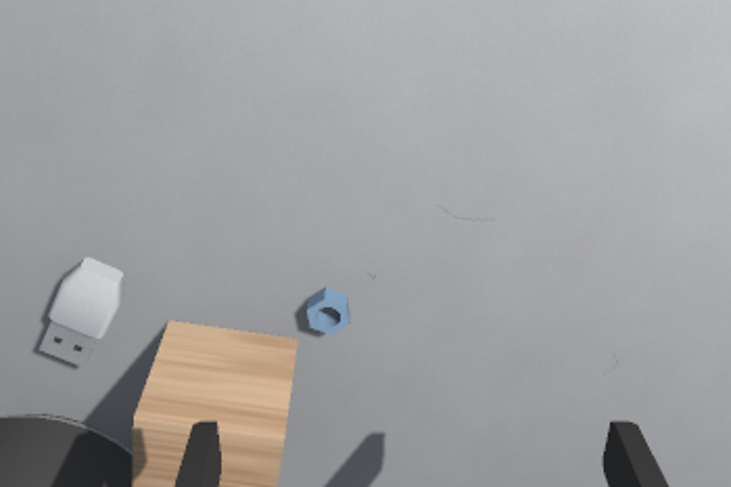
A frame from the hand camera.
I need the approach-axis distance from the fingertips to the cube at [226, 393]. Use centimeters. 4 cm
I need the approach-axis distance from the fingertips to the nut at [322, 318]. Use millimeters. 58 mm
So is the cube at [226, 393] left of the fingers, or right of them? left
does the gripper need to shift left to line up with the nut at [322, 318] yes
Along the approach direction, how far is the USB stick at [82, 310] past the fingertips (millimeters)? 55 mm
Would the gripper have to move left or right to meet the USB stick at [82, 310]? left
